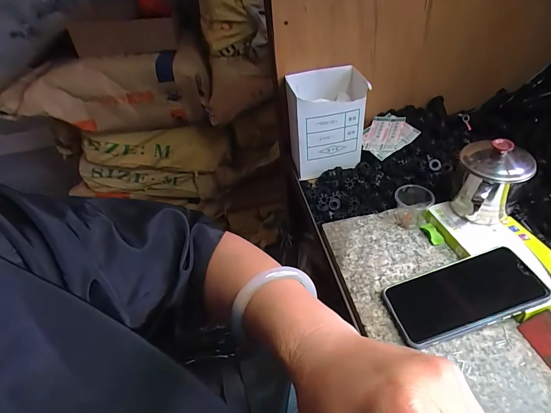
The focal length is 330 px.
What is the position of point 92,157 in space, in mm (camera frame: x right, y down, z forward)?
(-574, -156, 1076)

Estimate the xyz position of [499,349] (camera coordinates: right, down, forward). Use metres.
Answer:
(0.230, 0.146, 0.331)

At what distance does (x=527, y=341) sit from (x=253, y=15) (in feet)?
2.906

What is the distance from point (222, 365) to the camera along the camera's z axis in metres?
0.491

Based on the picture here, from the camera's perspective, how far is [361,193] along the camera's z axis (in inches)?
21.38

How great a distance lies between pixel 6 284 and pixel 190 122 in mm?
900

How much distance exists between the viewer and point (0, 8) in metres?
1.166

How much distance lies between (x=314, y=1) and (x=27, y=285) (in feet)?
1.499

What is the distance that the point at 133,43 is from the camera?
1.002 meters

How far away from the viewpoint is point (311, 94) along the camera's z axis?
0.574 metres

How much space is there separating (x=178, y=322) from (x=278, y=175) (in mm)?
944

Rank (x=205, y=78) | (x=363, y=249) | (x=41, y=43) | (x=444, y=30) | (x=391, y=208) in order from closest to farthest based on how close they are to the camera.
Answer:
(x=363, y=249) < (x=391, y=208) < (x=444, y=30) < (x=205, y=78) < (x=41, y=43)

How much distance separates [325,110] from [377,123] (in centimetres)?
16.0

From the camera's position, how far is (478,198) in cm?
38.3

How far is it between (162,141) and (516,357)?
1.012m

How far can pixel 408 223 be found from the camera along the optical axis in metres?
0.468

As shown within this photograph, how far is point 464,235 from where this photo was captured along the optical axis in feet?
1.403

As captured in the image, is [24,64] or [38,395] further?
[24,64]

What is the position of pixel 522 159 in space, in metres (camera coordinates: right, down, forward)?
(0.298, -0.057, 0.388)

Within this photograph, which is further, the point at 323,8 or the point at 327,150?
the point at 327,150

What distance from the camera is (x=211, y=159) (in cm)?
110.3

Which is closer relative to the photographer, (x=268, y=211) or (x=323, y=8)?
(x=323, y=8)

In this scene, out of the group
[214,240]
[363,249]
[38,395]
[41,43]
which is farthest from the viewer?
[41,43]
